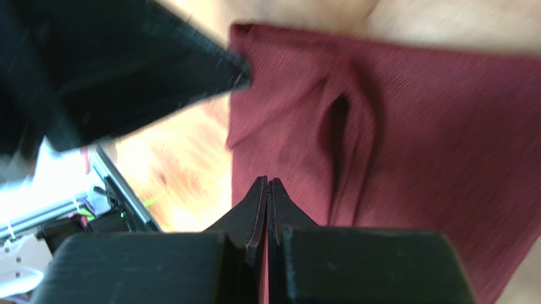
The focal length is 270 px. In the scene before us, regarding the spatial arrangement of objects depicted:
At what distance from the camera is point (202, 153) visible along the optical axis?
10.00 inches

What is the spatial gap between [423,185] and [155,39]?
0.413 ft

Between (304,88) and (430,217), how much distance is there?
83 millimetres

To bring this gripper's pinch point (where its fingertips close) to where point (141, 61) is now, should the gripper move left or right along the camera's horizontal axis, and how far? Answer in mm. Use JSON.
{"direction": "left", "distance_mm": 49}

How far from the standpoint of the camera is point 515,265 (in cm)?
10.7

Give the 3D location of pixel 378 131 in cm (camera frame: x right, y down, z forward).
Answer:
(5.1, -0.9, 12.4)

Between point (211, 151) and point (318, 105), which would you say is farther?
point (211, 151)

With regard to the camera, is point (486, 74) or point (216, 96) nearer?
point (486, 74)

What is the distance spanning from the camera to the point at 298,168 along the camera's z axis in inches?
6.37

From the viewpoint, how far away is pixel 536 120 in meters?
0.088

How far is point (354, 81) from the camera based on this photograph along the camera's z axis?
0.120 meters

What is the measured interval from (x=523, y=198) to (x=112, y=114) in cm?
15.6

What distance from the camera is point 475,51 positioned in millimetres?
96

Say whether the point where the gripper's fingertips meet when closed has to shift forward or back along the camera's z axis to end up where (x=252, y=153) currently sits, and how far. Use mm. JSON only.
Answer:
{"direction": "forward", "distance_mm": 35}

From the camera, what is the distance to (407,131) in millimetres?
115

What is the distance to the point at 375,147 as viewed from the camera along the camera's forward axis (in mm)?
126

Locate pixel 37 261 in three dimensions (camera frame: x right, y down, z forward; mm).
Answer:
(-308, 148, 362)

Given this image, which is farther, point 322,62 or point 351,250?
point 322,62

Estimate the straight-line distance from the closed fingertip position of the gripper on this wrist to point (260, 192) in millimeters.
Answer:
34

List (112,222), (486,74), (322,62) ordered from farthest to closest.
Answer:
(112,222)
(322,62)
(486,74)

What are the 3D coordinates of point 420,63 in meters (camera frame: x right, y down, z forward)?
(0.061, -0.035, 0.106)

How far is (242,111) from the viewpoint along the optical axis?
174 millimetres

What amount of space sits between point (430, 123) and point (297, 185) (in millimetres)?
81

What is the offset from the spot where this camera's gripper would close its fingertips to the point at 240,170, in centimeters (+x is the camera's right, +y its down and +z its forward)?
(-1.9, -0.3, 5.2)

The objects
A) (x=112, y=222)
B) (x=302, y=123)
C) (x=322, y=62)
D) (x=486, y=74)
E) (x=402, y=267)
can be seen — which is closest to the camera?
(x=402, y=267)

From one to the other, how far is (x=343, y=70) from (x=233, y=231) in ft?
0.283

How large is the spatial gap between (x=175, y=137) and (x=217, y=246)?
10.36 inches
